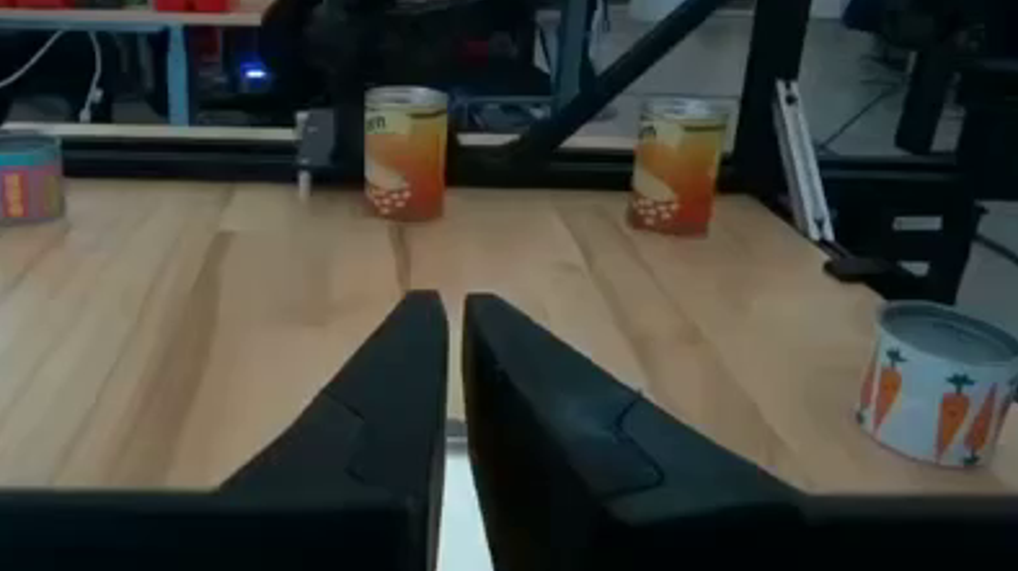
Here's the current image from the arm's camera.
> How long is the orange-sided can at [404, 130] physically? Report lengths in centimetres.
10.6 centimeters.
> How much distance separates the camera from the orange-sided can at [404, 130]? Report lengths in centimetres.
Its depth is about 64.9 centimeters.
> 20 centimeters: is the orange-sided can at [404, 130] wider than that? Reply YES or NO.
NO
